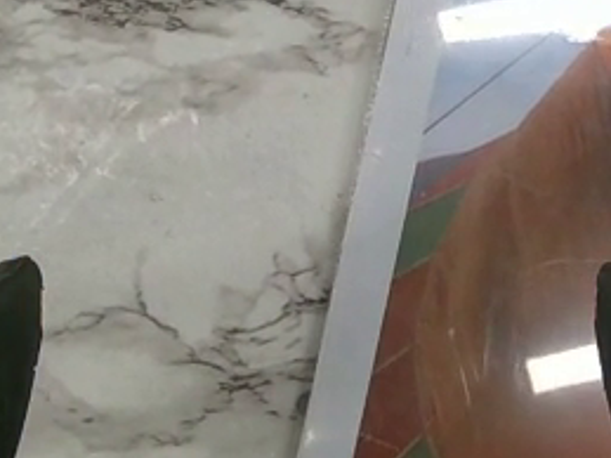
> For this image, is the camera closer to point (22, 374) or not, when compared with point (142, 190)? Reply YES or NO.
YES
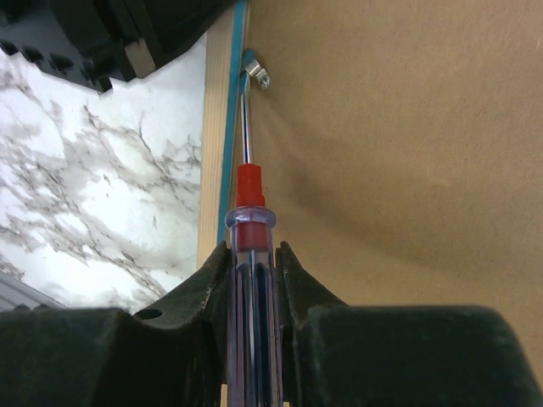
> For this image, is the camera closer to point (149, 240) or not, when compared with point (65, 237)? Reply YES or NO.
YES
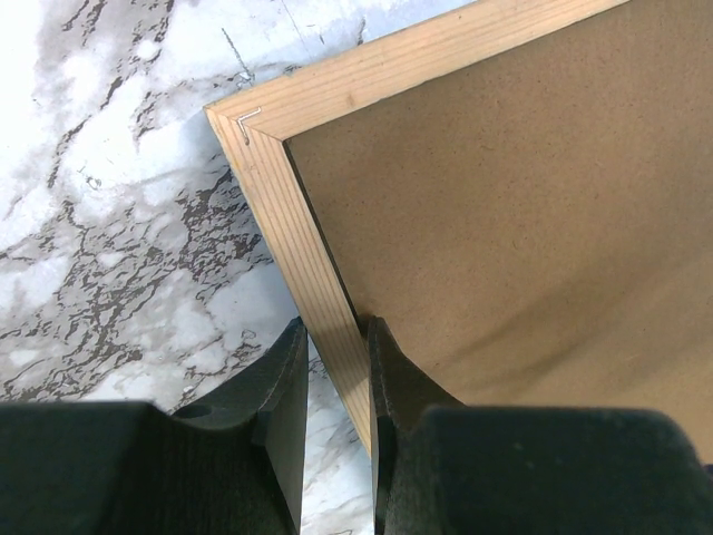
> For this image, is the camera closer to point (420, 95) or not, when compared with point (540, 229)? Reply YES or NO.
YES
